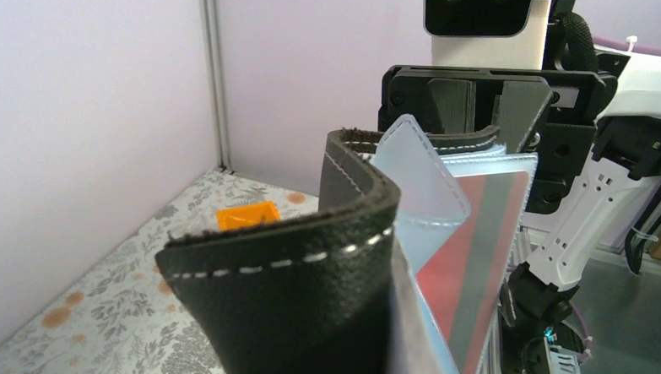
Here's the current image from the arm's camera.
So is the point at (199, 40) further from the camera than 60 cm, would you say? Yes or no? Yes
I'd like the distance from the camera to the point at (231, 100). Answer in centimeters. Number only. 94.8
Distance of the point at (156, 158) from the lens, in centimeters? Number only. 79.2
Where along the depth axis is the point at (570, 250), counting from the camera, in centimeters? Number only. 50.6
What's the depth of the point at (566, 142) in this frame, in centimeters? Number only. 17.8
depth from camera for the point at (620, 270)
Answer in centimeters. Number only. 78.5
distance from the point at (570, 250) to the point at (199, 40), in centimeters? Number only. 82.8
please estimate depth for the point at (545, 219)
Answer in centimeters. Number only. 86.5
